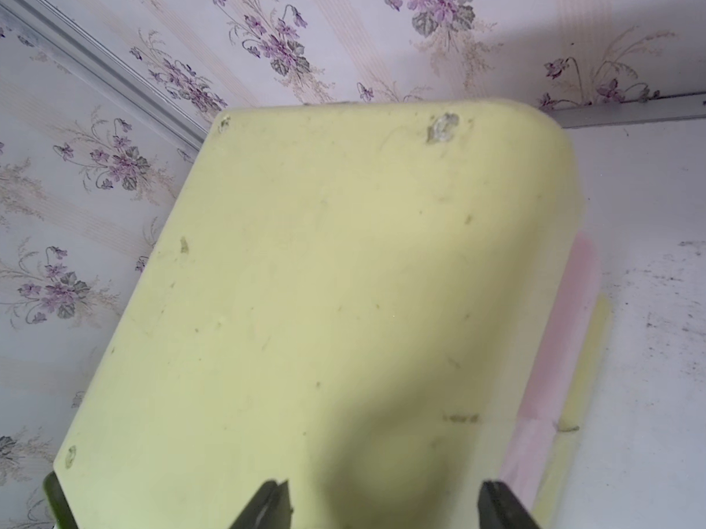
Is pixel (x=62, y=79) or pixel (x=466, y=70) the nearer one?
pixel (x=466, y=70)
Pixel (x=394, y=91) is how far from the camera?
45.8 cm
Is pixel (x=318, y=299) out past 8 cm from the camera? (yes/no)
yes
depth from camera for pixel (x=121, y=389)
18.5 cm
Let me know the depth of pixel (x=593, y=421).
25.7 cm
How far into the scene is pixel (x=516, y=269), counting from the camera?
9.9 cm
